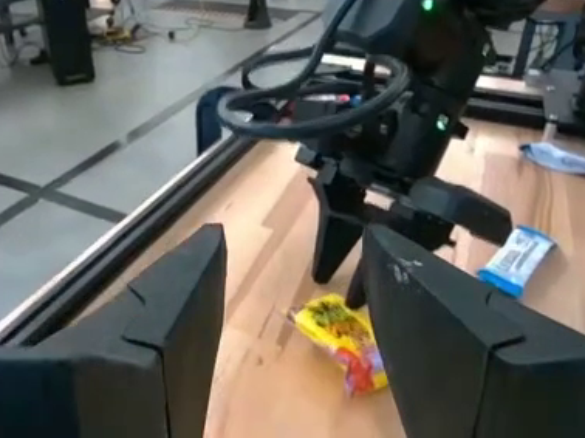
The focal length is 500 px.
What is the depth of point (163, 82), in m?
3.313
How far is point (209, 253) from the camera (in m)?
0.087
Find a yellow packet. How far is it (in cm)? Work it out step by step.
Location: (335, 327)
Opposite edges: (314, 299), (382, 387)
Size in the image = √((382 − 314)² + (387 − 299)²) = 111 px
Actual size ≈ 6.7 cm
Distance = focal length × actual size ÷ size in the image = 500 × 6.7 ÷ 111 = 30.2 cm
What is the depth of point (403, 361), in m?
0.082
